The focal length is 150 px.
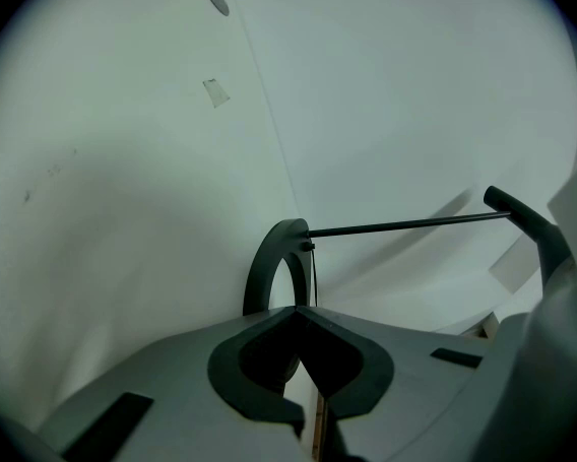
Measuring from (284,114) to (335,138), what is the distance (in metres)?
0.087

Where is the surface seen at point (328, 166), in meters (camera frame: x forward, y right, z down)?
(0.240, 0.067, -0.109)

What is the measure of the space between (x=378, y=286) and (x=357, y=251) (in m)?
0.165

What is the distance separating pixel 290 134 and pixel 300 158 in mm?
43

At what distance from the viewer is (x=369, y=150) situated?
214 millimetres

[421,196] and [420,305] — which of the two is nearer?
[421,196]

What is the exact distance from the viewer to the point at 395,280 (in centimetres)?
36.7

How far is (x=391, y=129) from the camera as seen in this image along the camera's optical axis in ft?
0.612

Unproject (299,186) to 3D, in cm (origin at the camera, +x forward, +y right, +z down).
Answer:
(26.9, 1.9, -8.1)

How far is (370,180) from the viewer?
9.52 inches

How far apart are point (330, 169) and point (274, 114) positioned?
0.126 meters

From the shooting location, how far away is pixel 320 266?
0.370 m

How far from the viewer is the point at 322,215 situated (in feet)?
0.970

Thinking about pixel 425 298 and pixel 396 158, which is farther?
pixel 425 298

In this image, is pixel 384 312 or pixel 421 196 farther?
pixel 384 312

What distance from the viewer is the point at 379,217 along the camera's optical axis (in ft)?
0.913

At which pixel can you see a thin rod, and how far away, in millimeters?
(406, 224), 174 millimeters

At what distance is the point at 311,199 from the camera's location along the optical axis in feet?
0.921
